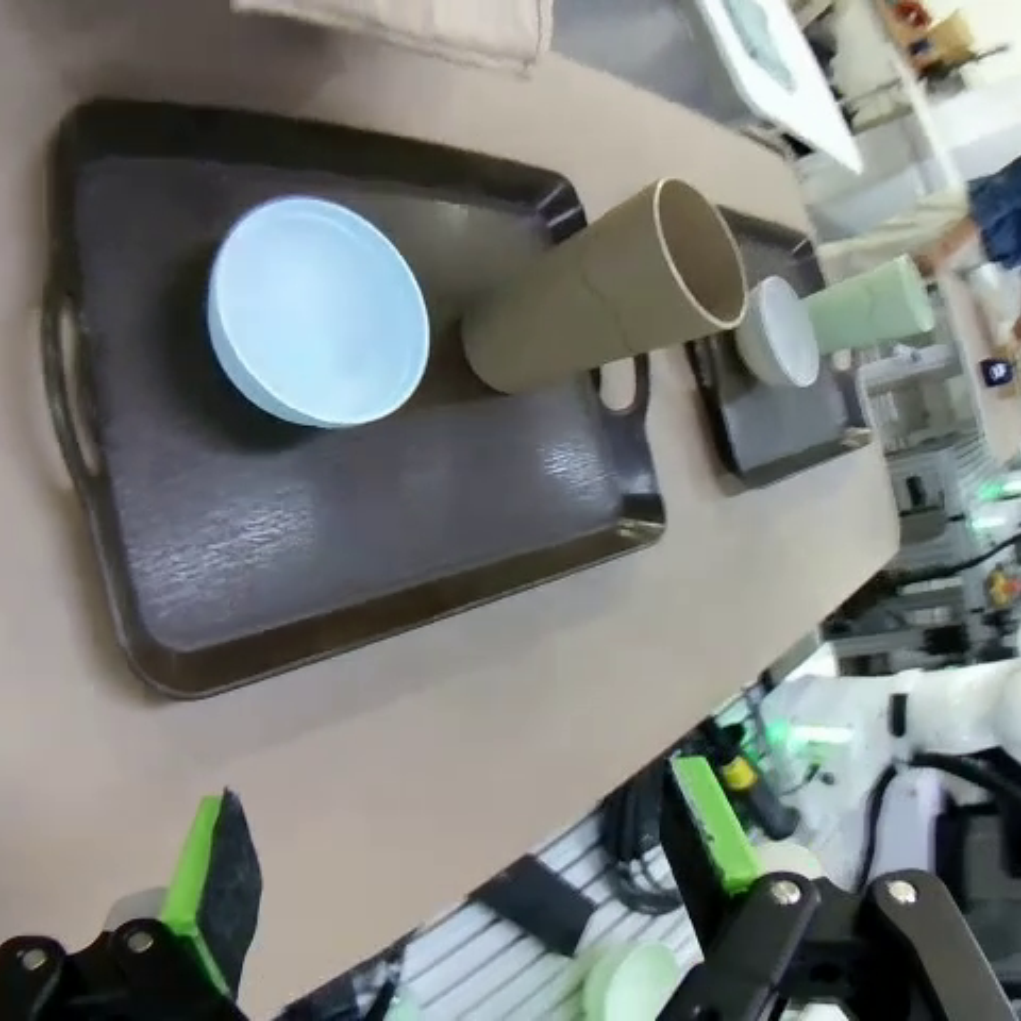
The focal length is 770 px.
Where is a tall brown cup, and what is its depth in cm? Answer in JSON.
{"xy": [598, 294], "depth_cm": 38.4}
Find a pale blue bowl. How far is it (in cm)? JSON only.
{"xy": [317, 311], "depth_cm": 36.5}
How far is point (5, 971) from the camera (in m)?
0.07
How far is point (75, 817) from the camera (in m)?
0.27
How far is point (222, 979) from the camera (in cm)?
9.5
